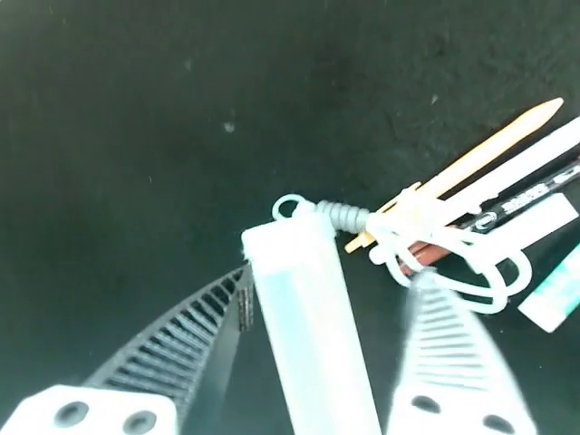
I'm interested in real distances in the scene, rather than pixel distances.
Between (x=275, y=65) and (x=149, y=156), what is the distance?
131 millimetres

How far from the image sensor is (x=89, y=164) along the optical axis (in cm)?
36.7

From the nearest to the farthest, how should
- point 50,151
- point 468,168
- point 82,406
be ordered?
point 82,406 → point 468,168 → point 50,151

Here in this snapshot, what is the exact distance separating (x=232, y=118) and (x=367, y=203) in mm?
129

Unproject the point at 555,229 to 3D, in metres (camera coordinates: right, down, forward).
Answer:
(0.168, 0.008, 0.260)

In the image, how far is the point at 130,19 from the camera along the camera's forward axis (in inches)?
14.29

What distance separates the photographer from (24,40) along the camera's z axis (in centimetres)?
39.3

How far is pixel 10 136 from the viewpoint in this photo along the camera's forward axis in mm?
394

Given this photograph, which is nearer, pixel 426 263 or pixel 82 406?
pixel 82 406

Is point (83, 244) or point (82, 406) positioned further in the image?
point (83, 244)

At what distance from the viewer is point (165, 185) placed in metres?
0.344

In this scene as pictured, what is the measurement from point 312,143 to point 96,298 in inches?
9.01

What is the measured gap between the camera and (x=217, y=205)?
32.9 cm

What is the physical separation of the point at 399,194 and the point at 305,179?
2.75 inches

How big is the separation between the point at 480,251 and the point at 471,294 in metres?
0.031

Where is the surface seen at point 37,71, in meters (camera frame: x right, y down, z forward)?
(-0.240, -0.138, 0.389)

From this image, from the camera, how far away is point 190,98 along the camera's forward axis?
1.122ft

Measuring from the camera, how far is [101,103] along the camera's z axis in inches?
14.43

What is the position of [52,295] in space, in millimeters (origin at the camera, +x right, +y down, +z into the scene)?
(-214, 71, 370)

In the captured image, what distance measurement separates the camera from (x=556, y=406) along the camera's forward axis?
25.9cm

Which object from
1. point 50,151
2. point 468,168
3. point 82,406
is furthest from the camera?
point 50,151

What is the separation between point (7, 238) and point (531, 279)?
0.441m
